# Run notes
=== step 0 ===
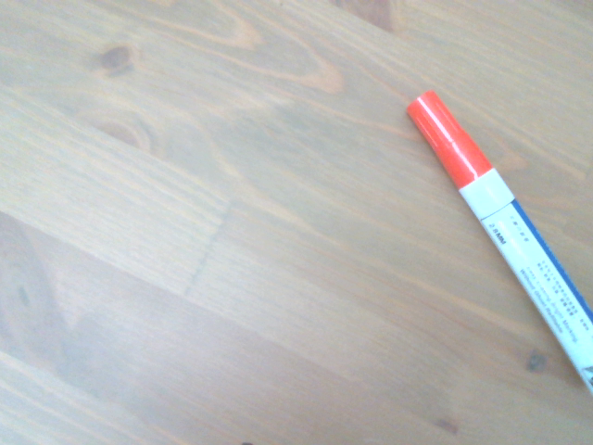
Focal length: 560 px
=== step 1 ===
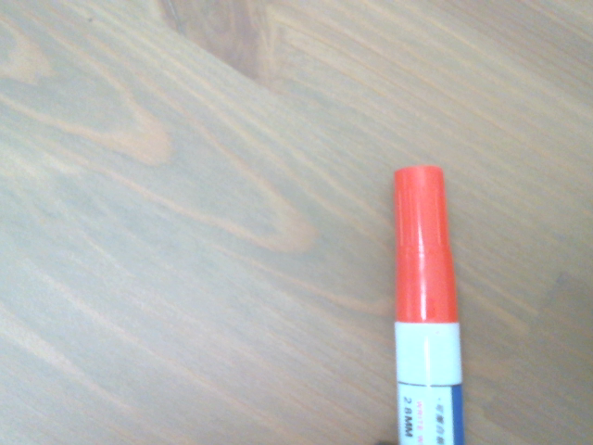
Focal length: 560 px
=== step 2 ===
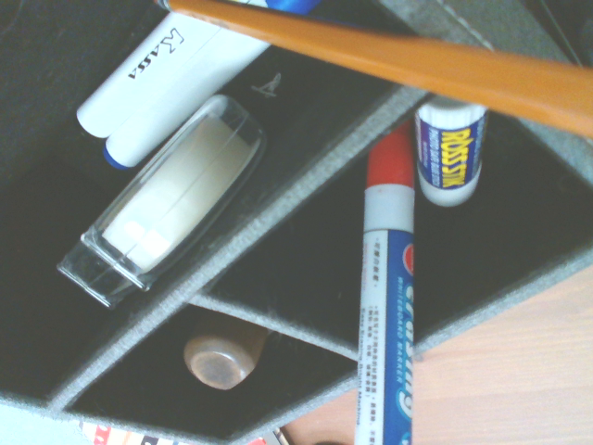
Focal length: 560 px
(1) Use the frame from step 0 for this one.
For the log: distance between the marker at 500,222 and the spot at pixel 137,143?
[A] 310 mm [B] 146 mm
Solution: [B] 146 mm
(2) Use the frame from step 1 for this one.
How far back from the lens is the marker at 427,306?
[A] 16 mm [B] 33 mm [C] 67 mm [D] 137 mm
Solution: [D] 137 mm
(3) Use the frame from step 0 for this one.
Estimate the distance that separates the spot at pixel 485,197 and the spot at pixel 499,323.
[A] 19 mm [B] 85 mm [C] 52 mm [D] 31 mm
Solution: [C] 52 mm
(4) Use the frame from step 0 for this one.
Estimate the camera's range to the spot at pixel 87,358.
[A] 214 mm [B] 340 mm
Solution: [A] 214 mm
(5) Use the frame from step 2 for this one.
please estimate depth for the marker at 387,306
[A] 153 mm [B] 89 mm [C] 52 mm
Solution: [A] 153 mm
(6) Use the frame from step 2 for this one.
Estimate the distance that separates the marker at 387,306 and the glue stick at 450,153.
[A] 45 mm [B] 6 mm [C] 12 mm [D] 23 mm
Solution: [A] 45 mm
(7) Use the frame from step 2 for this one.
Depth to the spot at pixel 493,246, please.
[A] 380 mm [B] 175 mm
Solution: [B] 175 mm
